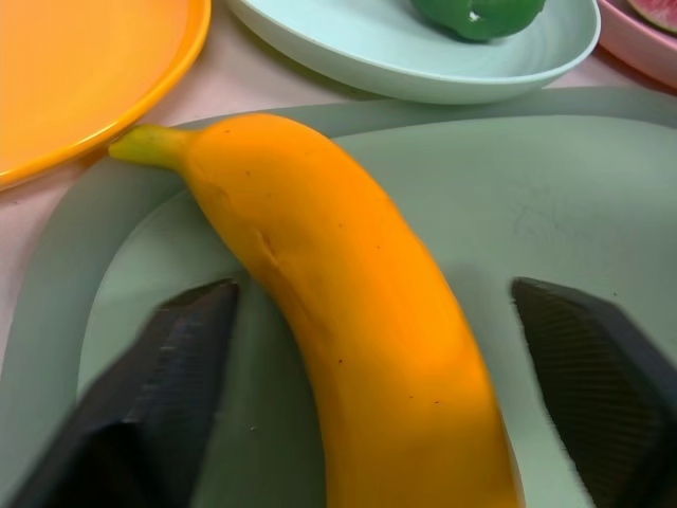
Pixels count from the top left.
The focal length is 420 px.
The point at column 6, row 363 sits 8.9 cm from the camera.
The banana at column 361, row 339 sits 8.0 cm from the camera.
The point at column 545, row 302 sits 8.7 cm from the camera.
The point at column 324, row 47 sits 13.1 cm from the camera.
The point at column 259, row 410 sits 9.3 cm from the camera.
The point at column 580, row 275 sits 13.0 cm from the camera.
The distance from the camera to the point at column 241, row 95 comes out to 14.6 cm.
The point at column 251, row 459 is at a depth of 8.7 cm.
